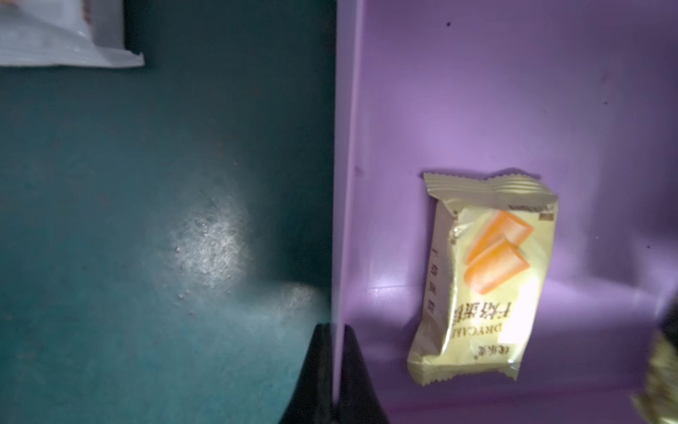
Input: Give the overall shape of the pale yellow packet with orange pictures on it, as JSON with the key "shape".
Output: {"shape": "rectangular"}
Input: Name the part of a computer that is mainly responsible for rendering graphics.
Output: The graphics card (GPU)
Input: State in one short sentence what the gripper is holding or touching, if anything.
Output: The black gripper jaws appear to be at the rim of the purple container.
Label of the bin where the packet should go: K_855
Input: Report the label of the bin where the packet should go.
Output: K_855
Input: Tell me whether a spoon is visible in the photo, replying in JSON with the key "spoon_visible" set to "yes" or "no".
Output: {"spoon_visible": "no"}
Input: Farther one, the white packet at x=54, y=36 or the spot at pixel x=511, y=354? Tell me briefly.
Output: That would be the spot at pixel x=511, y=354.
